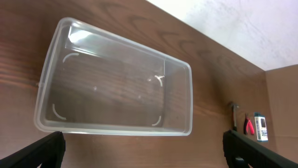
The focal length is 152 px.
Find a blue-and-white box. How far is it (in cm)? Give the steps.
Position in the image: (261, 127)
Edge pixels: (259, 113), (262, 141)
Span in the image = √((262 - 259)² + (141 - 113)²) = 28 px
Real span ≈ 14.1 cm
Distance = focal length · real span / span in the image = 152 · 14.1 / 28 = 76.5 cm
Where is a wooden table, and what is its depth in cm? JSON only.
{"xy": [218, 84], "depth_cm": 66.0}
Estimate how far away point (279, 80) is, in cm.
93.2
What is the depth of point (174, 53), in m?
0.531
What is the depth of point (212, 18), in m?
0.557
